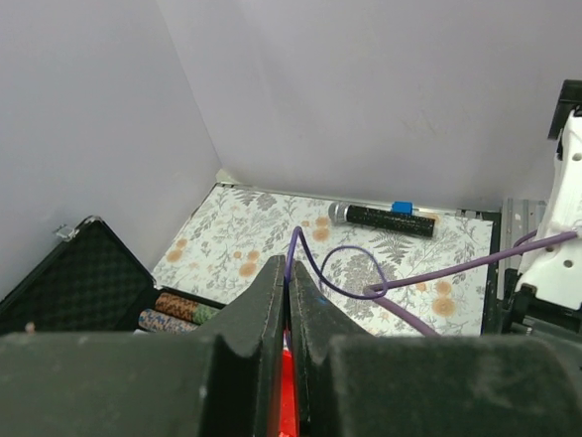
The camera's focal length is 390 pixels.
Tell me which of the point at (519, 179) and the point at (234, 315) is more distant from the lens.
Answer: The farther one is the point at (519, 179).
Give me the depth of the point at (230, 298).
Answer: Somewhere near 0.809 meters.
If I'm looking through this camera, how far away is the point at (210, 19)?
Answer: 0.800 meters.
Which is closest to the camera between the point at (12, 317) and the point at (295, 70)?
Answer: Closer: the point at (12, 317)
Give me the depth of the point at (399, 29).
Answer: Close to 0.658 meters.
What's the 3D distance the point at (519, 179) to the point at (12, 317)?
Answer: They're about 0.941 meters apart.
